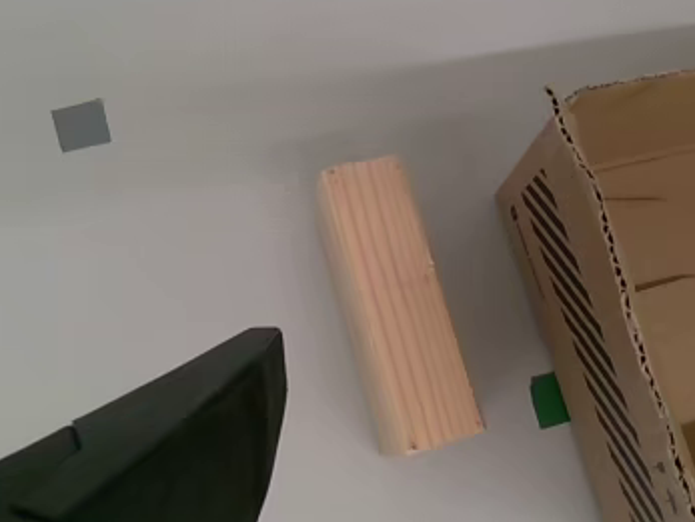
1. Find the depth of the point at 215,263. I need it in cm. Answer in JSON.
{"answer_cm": 38.5}
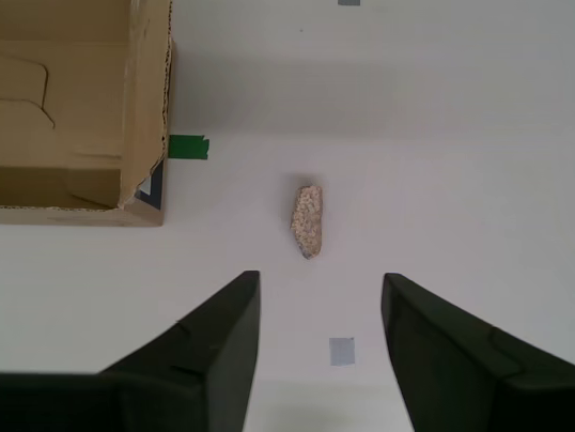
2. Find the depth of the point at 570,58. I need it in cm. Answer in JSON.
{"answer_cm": 45.3}
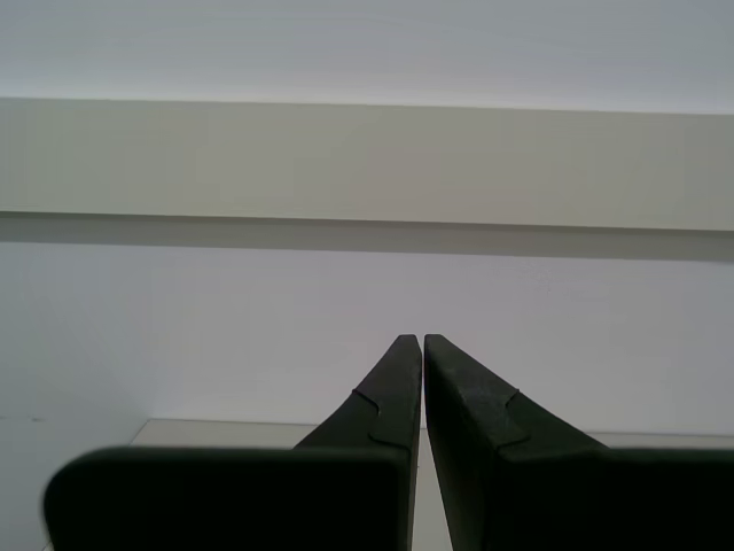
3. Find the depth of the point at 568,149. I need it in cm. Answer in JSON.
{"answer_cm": 46.8}
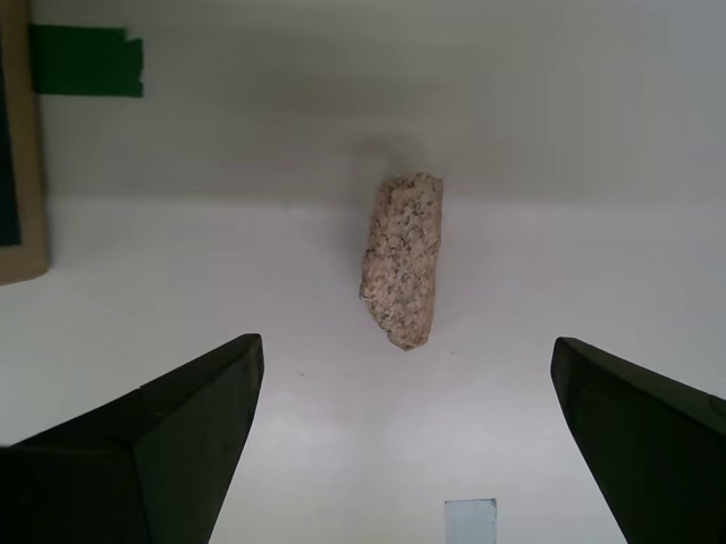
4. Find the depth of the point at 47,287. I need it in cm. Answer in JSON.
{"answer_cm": 18.1}
